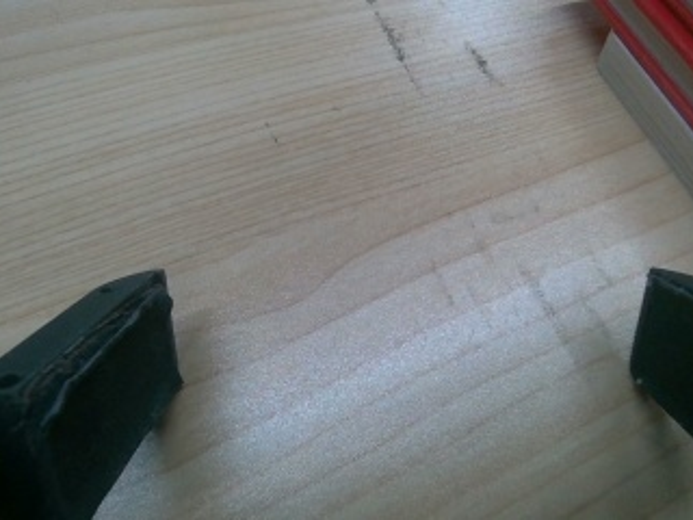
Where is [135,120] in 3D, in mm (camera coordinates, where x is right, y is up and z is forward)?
(-57, 38, 128)

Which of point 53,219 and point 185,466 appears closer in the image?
point 185,466

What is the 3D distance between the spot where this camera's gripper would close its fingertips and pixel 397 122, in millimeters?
46

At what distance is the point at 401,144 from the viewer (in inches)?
4.82

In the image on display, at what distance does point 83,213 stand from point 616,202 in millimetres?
130

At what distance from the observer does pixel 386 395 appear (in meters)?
0.095

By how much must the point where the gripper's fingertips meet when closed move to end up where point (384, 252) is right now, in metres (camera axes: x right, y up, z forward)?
(-0.003, 0.009, -0.005)

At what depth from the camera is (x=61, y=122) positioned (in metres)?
0.129

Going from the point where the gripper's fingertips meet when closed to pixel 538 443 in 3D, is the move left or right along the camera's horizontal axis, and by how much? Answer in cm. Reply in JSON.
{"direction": "right", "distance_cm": 2.6}

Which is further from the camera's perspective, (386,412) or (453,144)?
(453,144)

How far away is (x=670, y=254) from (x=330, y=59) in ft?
0.336

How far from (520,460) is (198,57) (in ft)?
0.439

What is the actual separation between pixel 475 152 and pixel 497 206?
1.7 centimetres

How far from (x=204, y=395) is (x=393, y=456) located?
0.129ft

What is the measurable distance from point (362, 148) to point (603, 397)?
7.9cm

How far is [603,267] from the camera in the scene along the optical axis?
0.106 m

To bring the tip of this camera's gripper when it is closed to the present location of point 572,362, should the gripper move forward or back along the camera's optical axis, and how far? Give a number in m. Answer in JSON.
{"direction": "back", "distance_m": 0.017}

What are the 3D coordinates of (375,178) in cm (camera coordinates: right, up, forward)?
(0.7, 2.0, 11.8)

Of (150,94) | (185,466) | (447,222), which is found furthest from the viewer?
(150,94)

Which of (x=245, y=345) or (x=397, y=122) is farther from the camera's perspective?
(x=397, y=122)

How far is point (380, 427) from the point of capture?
0.092 metres

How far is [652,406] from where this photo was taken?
0.092 m

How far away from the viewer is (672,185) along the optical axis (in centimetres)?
11.5

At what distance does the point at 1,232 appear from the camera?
11.4 cm

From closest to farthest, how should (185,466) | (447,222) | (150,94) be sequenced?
(185,466), (447,222), (150,94)

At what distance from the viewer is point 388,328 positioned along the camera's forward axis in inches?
3.96

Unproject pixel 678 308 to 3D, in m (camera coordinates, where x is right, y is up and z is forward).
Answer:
(0.053, -0.008, 0.074)
